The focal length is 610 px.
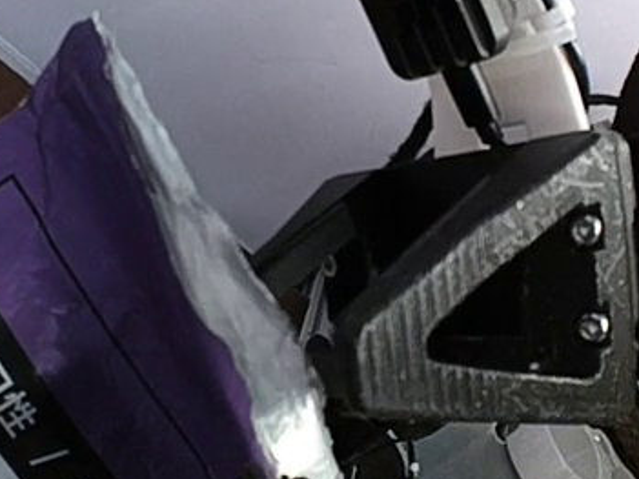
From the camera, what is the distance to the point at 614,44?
0.524m

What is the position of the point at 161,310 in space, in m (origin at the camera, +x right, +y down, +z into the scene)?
(-0.029, 0.013, 0.110)

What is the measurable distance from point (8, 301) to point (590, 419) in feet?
0.401

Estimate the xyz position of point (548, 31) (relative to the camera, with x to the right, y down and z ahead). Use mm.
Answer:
(62, -54, 149)

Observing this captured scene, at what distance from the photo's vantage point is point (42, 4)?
56.4cm

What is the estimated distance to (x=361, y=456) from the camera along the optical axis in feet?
1.679

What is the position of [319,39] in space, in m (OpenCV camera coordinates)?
(0.002, -0.188, 0.557)

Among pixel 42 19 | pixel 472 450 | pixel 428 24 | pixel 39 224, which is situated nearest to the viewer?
pixel 39 224

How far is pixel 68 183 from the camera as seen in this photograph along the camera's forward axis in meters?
0.114

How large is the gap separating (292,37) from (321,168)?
0.139 metres

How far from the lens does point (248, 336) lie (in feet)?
0.336

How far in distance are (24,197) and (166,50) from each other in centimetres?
50.8

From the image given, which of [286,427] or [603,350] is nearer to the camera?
[286,427]

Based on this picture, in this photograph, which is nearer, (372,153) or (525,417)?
(525,417)

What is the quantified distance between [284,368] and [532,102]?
0.335ft

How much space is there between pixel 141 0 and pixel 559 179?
1.775ft

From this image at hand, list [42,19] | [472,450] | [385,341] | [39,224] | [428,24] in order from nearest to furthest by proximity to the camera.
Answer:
[385,341]
[39,224]
[428,24]
[42,19]
[472,450]

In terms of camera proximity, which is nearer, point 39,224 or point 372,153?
point 39,224

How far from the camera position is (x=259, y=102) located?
596 mm

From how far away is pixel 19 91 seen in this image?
0.525 meters

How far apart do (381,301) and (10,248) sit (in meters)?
0.074

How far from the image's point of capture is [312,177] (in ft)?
2.080

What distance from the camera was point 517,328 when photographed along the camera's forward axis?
0.134 metres
